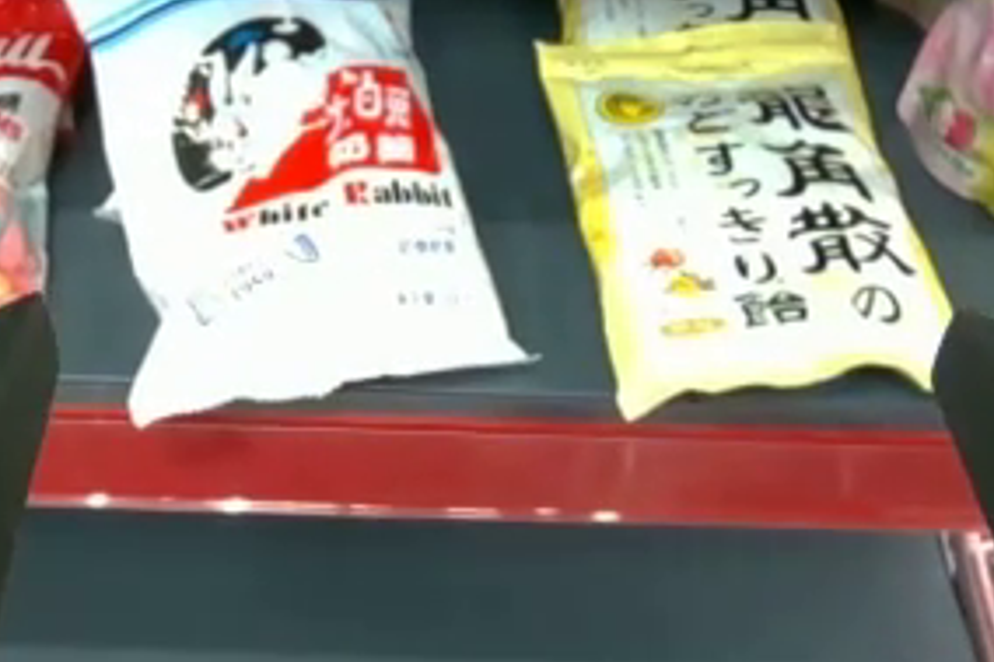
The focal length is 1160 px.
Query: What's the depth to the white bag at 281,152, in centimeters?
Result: Approximately 34.7 centimeters
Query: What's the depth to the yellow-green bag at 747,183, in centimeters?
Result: Approximately 36.7 centimeters
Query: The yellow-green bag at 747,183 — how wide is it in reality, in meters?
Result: Approximately 0.105 meters
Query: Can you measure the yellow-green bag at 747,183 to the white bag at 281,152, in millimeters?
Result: Approximately 147 millimeters
